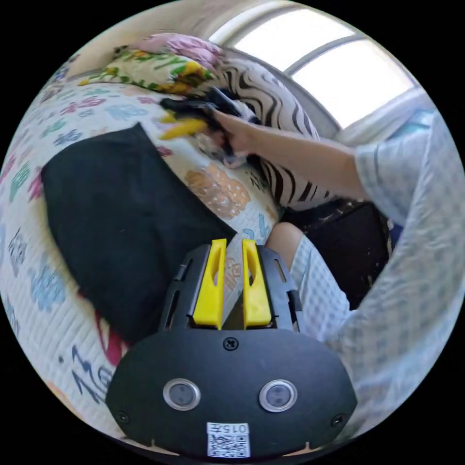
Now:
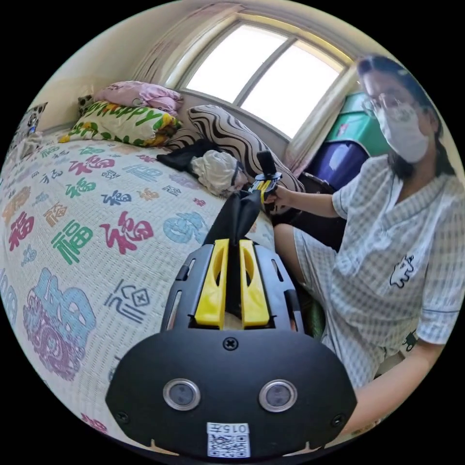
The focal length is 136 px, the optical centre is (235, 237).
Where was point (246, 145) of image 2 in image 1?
[275, 101]
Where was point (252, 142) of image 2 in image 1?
[286, 101]
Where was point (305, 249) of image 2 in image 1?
[304, 280]
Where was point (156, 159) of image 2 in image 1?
[158, 103]
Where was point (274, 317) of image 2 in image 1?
on the gripper
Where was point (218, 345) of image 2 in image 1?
on the gripper
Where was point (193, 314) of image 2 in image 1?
on the gripper
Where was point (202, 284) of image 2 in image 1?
moved
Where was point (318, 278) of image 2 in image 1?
hidden
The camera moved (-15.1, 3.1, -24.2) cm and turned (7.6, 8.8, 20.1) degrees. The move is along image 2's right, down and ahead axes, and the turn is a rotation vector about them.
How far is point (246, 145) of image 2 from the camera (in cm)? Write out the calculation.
In image 1: (275, 101)
Lens distortion: too large to triangulate
Estimated depth ≈ 67.2 cm
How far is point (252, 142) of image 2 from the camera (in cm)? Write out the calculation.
In image 1: (286, 101)
Lens distortion: too large to triangulate
Estimated depth ≈ 69.1 cm
